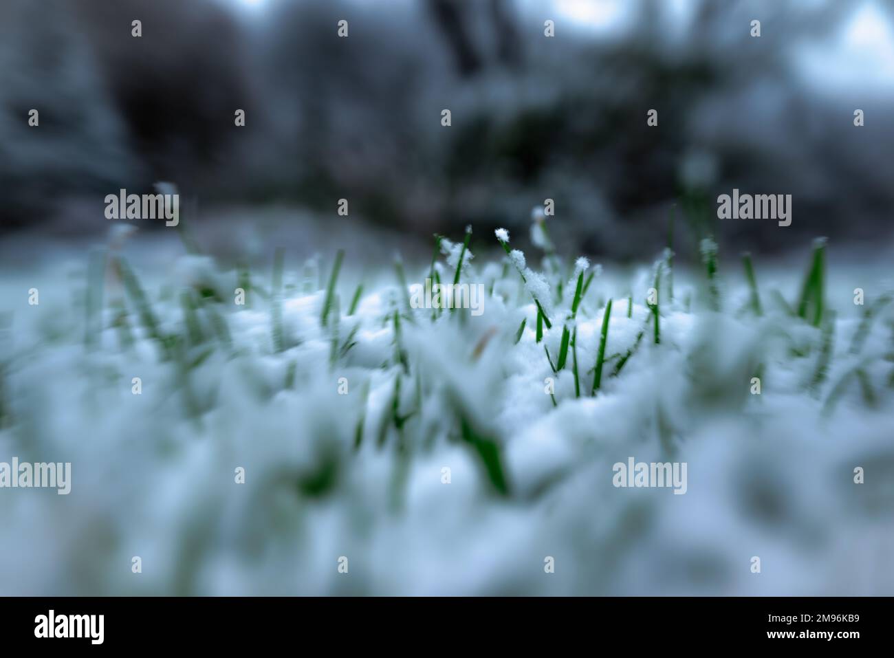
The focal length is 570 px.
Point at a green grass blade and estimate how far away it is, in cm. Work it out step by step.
Position in the image: (601, 350)
Edges: (593, 395), (610, 300)
Size in the image = √((610 - 593)² + (395 - 300)²) = 97 px
Real size ≈ 3.5 cm
Distance = focal length × real size / size in the image = 570 × 3.5 / 97 = 20.6 cm
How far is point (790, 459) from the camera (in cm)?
18.0
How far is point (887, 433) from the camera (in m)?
0.189
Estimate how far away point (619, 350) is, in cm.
21.6
